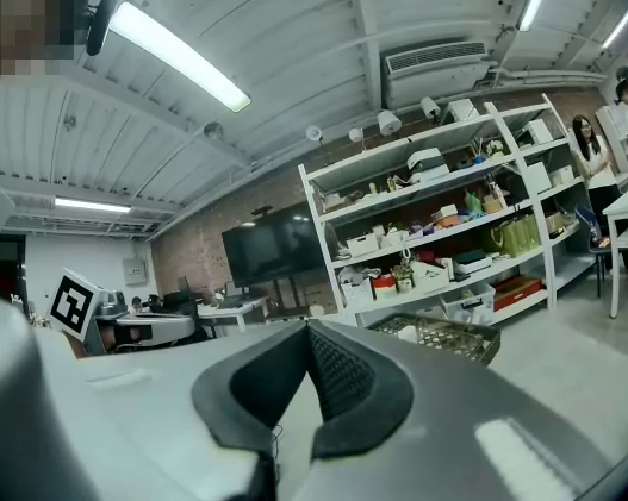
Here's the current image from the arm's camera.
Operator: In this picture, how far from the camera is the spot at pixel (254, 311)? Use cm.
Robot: About 220.3 centimetres.
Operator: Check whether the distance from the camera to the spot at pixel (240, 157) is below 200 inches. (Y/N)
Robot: Y.
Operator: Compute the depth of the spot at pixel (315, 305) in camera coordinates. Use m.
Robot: About 2.293 metres.
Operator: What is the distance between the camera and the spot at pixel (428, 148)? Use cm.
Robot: About 146.8 centimetres.
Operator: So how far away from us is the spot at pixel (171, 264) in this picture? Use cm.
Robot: About 329.2 centimetres.
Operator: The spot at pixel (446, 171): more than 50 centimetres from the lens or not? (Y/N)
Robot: Y.
